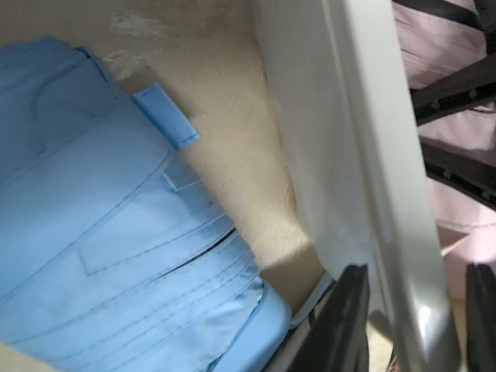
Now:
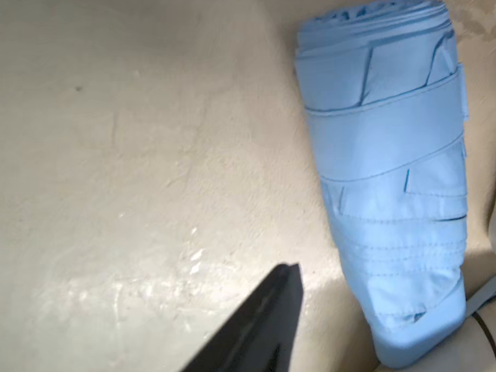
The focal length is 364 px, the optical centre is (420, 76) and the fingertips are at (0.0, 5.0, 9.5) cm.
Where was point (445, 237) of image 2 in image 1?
[193, 280]
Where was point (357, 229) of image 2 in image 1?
[43, 347]
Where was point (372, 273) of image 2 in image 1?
out of view
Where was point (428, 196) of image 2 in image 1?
[133, 259]
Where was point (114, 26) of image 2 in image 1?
out of view
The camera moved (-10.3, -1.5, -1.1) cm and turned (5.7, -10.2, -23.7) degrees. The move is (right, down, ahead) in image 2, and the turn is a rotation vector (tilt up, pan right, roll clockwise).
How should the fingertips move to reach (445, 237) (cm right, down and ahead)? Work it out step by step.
In image 1: (193, 280)
Lens distortion: small
With the camera's turn undone = (193, 280) rotated by (-5.7, 10.2, 23.7) degrees = (202, 212)
Disparity in x = 202 - 445 = -243 px
Pixels from centre = 202 - 420 = -218 px
Depth = (focal length * move right - pixels from centre * move ahead) / disparity = (364 * (-10.3) - (-218) * (-1.1)) / (-243) = (-3749.2 - 239.8) / (-243) = -3989 / (-243) = 16.4 cm
Right of the camera ≈ 1.1 cm
Down from the camera ≈ 6.8 cm
Offset = (right, down, depth) - fingertips = (1.1, 6.8, 16.4) - (0.0, 5.0, 9.5) = (1.1, 1.8, 6.9) cm
Would closing now pinch that exact spot? no
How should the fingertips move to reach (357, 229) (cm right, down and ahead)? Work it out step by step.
In image 1: (43, 347)
Lens distortion: small
With the camera's turn undone = (43, 347) rotated by (-5.7, 10.2, 23.7) degrees = (72, 206)
Disparity in x = 72 - 357 = -285 px
Pixels from centre = 72 - 420 = -348 px
Depth = (focal length * move right - pixels from centre * move ahead) / disparity = (364 * (-10.3) - (-348) * (-1.1)) / (-285) = (-3749.2 - 382.8) / (-285) = -4132 / (-285) = 14.5 cm
Right of the camera ≈ -2.5 cm
Down from the camera ≈ 5.7 cm
Offset = (right, down, depth) - fingertips = (-2.5, 5.7, 14.5) - (0.0, 5.0, 9.5) = (-2.5, 0.7, 5.0) cm
Would closing now pinch that exact spot? no
